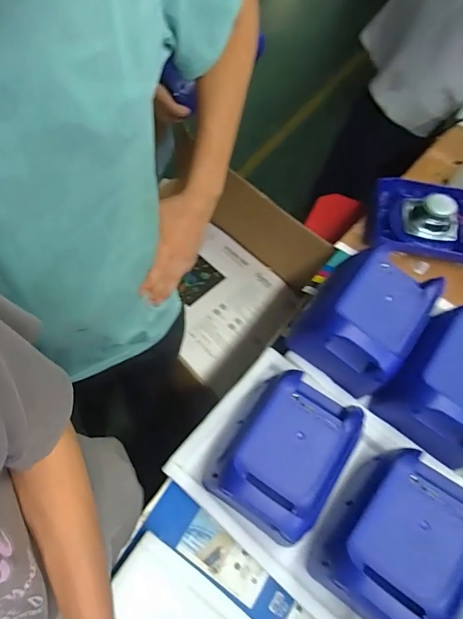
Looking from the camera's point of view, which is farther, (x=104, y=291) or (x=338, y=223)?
(x=338, y=223)

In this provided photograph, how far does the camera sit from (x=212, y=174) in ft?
1.95

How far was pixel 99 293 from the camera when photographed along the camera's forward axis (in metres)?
0.48

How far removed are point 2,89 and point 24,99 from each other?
0.02m

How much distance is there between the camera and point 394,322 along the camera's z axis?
69.5 centimetres

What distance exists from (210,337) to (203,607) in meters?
0.64

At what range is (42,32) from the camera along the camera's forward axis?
281 millimetres

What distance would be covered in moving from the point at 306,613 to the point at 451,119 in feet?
3.88

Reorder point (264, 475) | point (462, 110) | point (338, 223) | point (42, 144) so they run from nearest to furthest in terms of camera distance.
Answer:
point (42, 144)
point (264, 475)
point (462, 110)
point (338, 223)

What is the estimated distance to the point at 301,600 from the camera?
0.57m

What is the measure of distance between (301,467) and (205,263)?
0.72m

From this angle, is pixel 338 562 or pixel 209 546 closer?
pixel 338 562

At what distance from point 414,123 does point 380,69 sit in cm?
16.8

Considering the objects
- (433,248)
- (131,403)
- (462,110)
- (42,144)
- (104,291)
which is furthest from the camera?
(462,110)

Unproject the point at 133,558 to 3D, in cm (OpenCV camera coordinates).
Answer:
(-14.6, 36.5, 53.4)

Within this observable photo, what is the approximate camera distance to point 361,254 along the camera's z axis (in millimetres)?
752

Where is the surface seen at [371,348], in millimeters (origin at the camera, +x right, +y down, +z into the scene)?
(200, 64, 641)

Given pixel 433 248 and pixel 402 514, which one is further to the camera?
pixel 433 248

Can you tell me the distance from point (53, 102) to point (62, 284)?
0.18m

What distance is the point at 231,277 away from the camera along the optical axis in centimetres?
117.3

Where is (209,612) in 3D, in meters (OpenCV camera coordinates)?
(-0.035, 0.436, 0.537)

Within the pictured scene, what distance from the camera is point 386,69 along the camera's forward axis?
1.14 metres

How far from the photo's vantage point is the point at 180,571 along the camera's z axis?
55.1 cm
